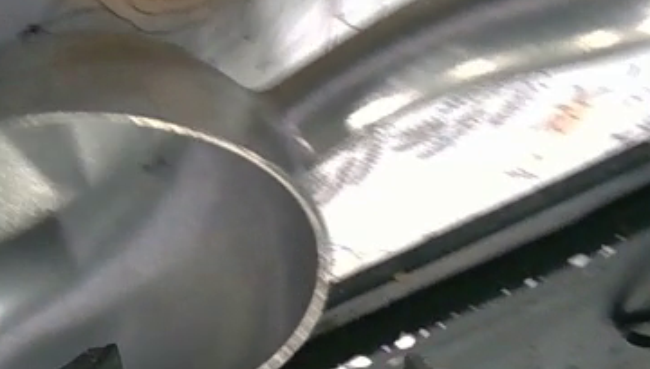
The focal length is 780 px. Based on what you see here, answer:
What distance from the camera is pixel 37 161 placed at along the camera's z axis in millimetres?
143

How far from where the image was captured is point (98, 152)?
14.6 cm

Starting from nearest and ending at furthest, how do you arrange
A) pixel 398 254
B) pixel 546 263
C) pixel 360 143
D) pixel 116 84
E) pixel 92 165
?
pixel 116 84 → pixel 92 165 → pixel 360 143 → pixel 398 254 → pixel 546 263

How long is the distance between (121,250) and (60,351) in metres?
0.03

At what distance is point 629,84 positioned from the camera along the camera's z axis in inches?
7.55

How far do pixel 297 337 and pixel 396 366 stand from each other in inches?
4.32

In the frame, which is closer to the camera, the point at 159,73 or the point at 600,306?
the point at 159,73

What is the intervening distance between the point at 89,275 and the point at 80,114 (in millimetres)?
84

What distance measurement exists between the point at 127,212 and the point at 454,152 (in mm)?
77

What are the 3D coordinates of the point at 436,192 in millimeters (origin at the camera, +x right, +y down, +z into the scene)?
(27, 2, 193)

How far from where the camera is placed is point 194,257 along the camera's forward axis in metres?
0.16

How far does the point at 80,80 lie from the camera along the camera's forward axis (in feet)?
0.32

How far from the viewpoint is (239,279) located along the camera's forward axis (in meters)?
0.15

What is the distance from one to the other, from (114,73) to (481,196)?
121 mm

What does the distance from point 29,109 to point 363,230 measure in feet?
0.37

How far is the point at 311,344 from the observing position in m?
0.23

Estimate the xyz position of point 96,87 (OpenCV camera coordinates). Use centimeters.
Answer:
(-2.8, -1.2, 9.6)

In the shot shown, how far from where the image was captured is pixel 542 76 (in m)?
0.18

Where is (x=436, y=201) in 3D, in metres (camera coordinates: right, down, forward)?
(0.027, 0.005, 0.195)

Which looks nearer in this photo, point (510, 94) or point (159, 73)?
point (159, 73)

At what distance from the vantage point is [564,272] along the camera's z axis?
0.24 metres

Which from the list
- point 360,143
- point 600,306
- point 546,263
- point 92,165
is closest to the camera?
point 92,165

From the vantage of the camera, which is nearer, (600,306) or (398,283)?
(398,283)
